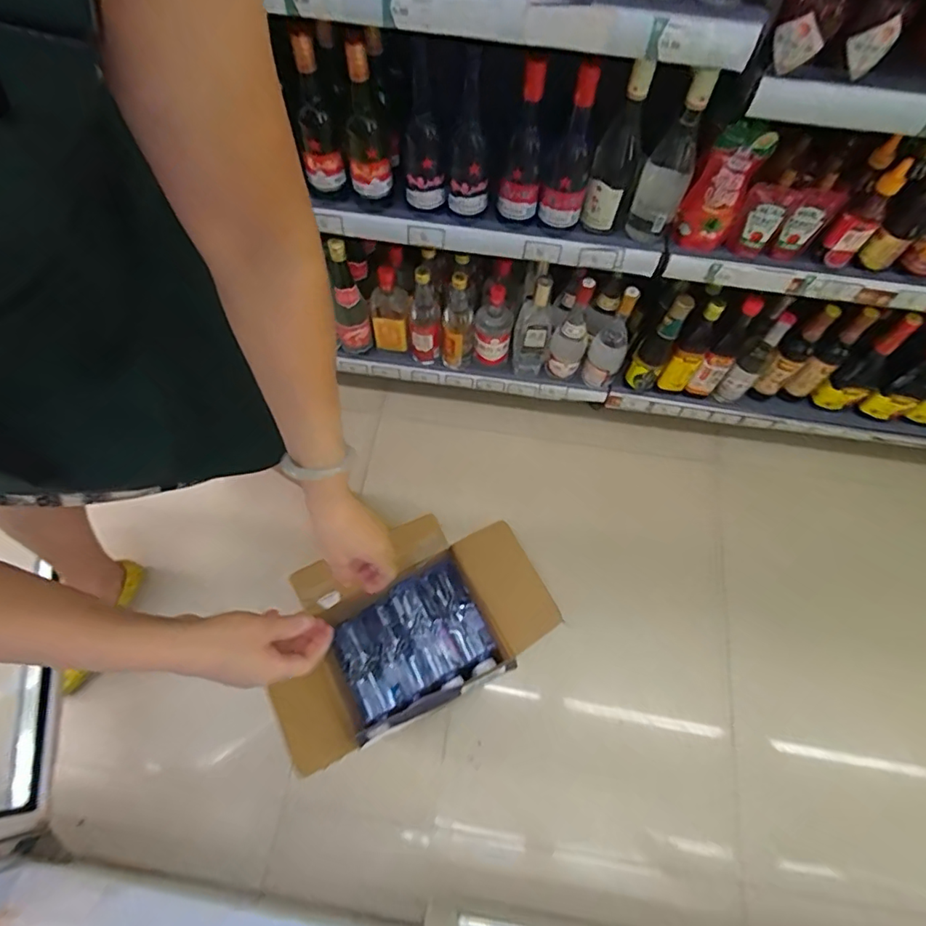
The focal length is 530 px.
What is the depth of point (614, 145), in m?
0.754
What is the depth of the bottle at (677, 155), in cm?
78.5
